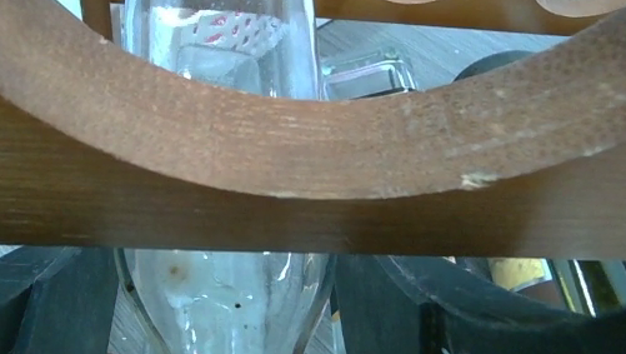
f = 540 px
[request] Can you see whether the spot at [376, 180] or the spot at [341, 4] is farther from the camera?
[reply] The spot at [341, 4].
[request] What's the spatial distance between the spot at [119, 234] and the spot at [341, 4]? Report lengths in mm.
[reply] 239 mm.
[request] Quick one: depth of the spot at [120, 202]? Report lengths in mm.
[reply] 66 mm.
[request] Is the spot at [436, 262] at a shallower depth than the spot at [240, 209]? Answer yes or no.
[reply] No.
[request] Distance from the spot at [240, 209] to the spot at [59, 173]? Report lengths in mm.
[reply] 22 mm.
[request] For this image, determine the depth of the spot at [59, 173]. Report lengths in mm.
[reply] 60 mm.
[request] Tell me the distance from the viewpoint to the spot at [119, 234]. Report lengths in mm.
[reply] 73 mm.
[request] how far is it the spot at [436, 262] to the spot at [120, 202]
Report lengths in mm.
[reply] 59 mm.
